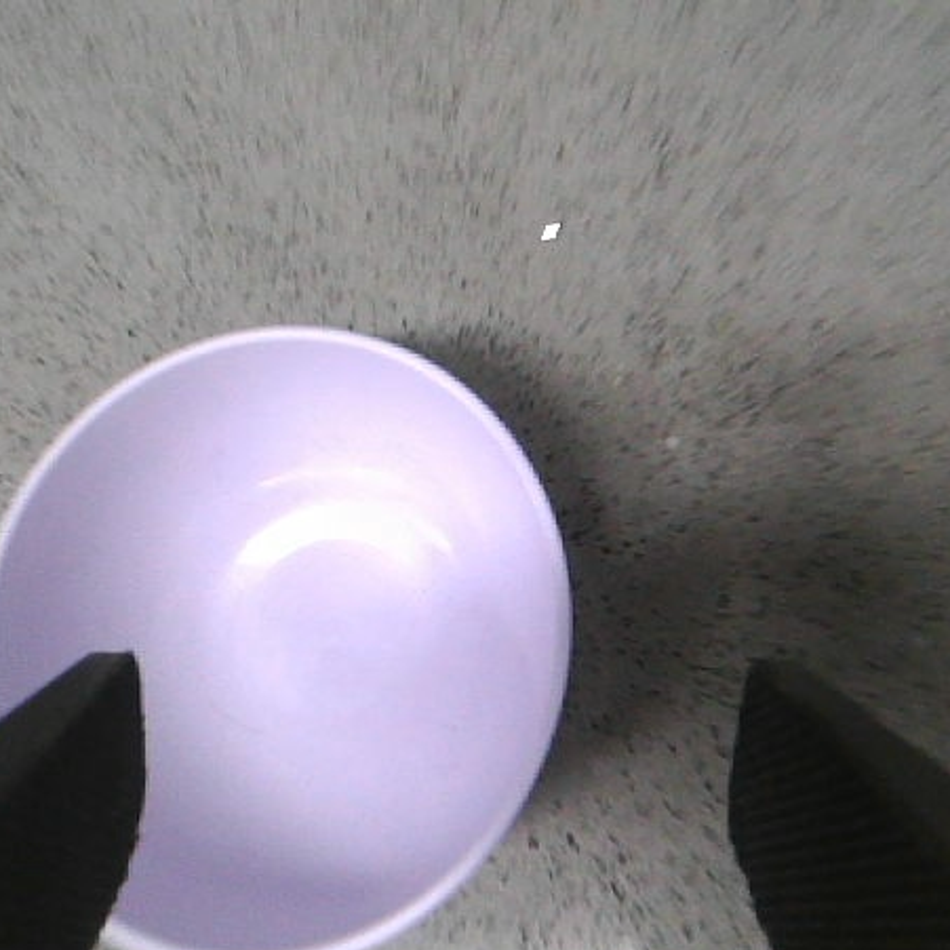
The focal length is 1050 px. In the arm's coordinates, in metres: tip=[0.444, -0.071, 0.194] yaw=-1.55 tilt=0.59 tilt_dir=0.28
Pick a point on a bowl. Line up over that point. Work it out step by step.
Bowl: pixel (291, 517)
Going straight down, the gripper lands at: (517, 716)
Error right in the image: about -0.059 m
Error up in the image: about 0.045 m
Image right, in the arm's axes = (cos(yaw), sin(yaw)) = (cos(-1.55), sin(-1.55)) = (0.021, -1.000)
Image up, in the arm's axes = (-sin(yaw), cos(yaw)) = (1.000, 0.021)
Move = error right * image right + error up * image up = -0.059 * (0.021, -1.000) + 0.045 * (1.000, 0.021) = (0.044, 0.060) m
Target = tip + move = (0.444, -0.071) + (0.044, 0.060) = (0.488, -0.011) m
Distance to move = sqrt(0.044^2 + 0.060^2) = 0.074 m
Lined up to begin with (within 0.02 m)? 0.074 >= 0.02, so no
